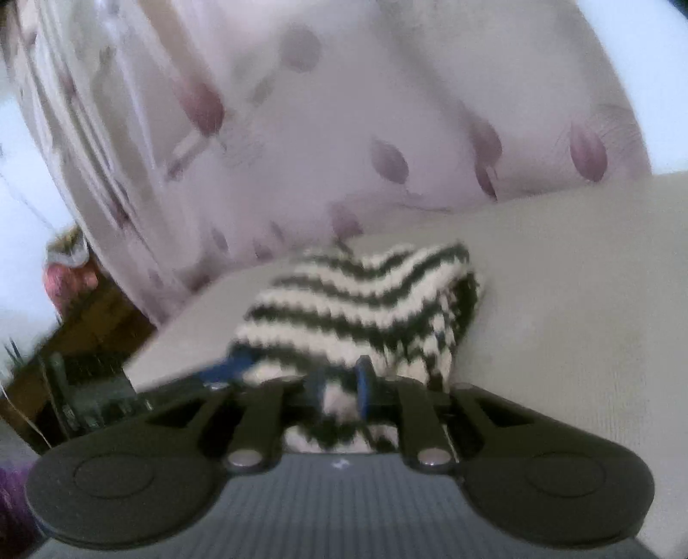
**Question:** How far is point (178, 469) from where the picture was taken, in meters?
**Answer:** about 0.05 meters

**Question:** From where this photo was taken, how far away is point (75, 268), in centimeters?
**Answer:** about 102 centimeters

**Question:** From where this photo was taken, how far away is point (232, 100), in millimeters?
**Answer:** about 479 millimeters

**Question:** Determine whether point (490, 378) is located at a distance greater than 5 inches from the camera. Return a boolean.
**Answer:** true

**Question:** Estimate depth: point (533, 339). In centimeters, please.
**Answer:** about 22 centimeters

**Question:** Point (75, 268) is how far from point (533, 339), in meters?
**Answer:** about 1.52 meters

